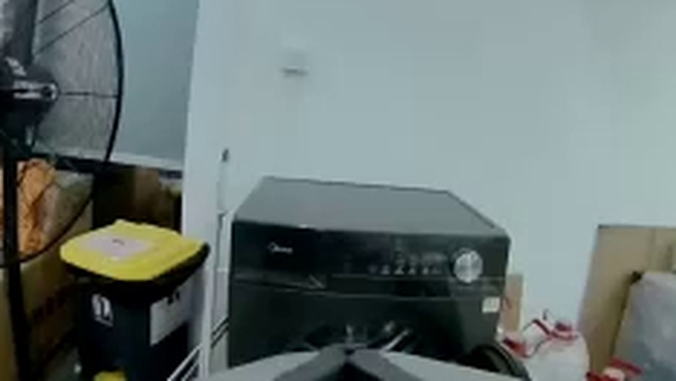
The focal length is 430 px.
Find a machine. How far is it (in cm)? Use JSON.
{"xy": [365, 255], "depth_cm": 83.7}
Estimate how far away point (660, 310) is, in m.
1.493
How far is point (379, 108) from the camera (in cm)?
155.9
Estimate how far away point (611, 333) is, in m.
1.745
